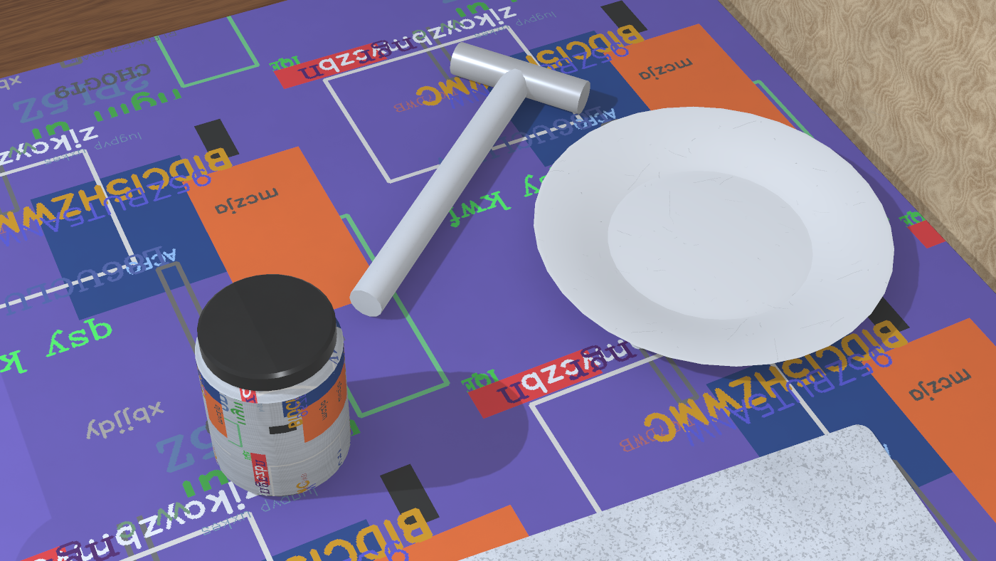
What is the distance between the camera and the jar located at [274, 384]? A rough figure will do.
848 millimetres
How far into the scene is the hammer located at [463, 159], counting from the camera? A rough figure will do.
1104 millimetres
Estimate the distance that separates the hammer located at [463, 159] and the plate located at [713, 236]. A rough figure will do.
193 millimetres
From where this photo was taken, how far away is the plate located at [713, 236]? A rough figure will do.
1086 millimetres
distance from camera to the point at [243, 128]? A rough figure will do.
1156 millimetres
